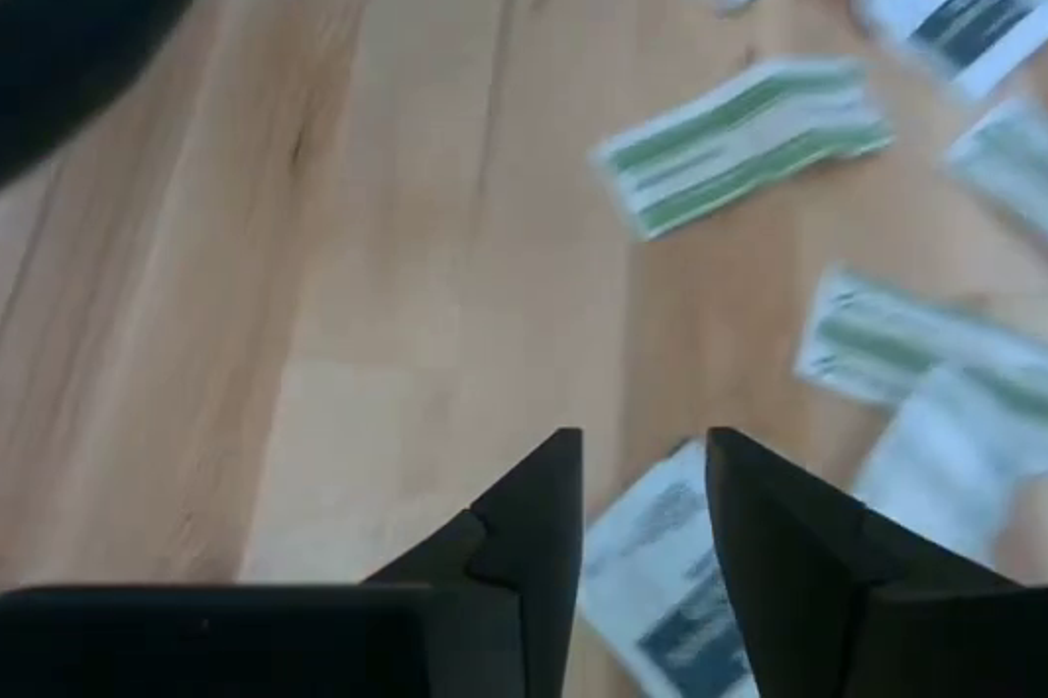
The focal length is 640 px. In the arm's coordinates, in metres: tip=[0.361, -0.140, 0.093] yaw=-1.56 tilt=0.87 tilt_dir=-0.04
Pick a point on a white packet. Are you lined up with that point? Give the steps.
White packet: pixel (651, 581)
Spot straight below the gripper: (622, 528)
Error right in the picture ≈ 0.007 m
Error up in the picture ≈ -0.011 m
Picture right, in the arm's axes = (cos(yaw), sin(yaw)) = (cos(-1.56), sin(-1.56)) = (0.011, -1.000)
Picture up, in the arm's axes = (-sin(yaw), cos(yaw)) = (1.000, 0.011)
Move = error right × picture right + error up × picture up = 0.007 × (0.011, -1.000) + (-0.011) × (1.000, 0.011) = (-0.011, -0.007) m
Target = tip + move = (0.361, -0.140) + (-0.011, -0.007) = (0.350, -0.147) m
Distance to move = √((-0.011)² + (-0.007)²) = 0.013 m
Lined up (within 0.02 m)? 0.013 < 0.02, so yes
